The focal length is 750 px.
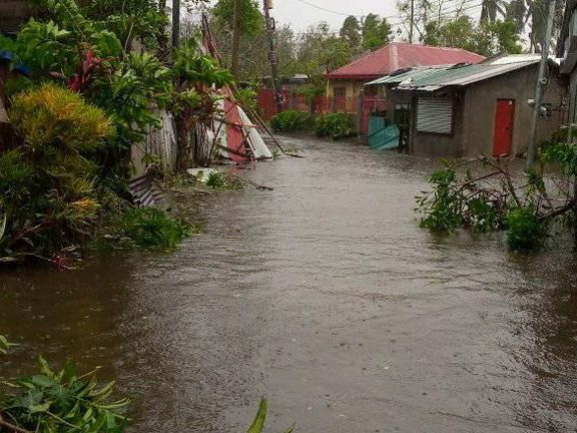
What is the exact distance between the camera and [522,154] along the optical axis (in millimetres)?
24439

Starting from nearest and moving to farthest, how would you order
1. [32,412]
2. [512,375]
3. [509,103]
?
1. [32,412]
2. [512,375]
3. [509,103]

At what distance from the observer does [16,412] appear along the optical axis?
3442mm

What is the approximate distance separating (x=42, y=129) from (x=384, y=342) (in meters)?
4.04

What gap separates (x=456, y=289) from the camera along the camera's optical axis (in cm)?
708

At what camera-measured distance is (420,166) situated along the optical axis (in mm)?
21335

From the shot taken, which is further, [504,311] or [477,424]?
[504,311]

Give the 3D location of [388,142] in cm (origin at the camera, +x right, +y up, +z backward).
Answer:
(393, 290, -2938)

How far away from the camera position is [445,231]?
399 inches

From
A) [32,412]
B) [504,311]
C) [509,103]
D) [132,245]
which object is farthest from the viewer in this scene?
[509,103]

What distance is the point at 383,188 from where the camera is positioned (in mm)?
15466

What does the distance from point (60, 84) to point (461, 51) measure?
116ft

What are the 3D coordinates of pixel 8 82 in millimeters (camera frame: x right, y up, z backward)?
(-3033, 1451, -8279)

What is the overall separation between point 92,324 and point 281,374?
1.80 m

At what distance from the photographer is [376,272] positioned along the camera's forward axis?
7.75 meters

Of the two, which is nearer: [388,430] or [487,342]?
[388,430]

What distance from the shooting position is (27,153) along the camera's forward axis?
7456 mm

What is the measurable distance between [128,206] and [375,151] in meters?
18.9

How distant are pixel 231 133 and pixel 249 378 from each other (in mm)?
16158

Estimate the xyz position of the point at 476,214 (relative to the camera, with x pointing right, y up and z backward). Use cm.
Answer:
(258, 2, -1018)

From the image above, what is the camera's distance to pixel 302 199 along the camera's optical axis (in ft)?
44.1

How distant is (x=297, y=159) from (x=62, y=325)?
55.6 ft

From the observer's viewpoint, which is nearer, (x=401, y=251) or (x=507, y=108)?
(x=401, y=251)
